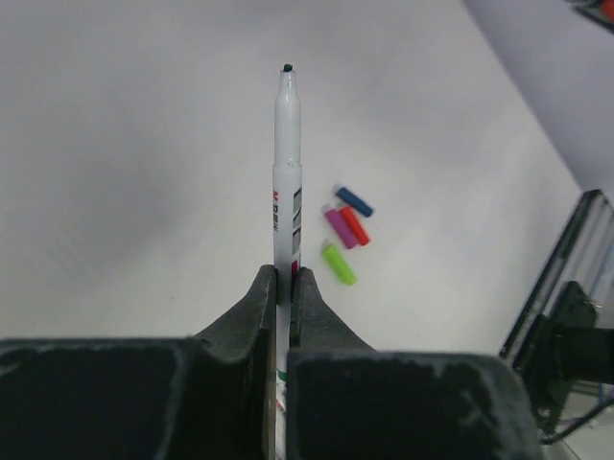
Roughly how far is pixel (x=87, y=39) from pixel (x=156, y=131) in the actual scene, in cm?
It's about 8.3 centimeters.
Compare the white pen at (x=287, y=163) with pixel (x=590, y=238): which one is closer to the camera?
The white pen at (x=287, y=163), it seems.
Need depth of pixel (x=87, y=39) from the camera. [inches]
Roughly 11.1 inches.
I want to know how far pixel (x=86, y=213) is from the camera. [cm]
26.0 centimeters, roughly.
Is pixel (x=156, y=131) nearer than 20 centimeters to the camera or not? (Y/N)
N
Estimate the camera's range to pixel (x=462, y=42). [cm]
Approximately 50.3 centimeters.
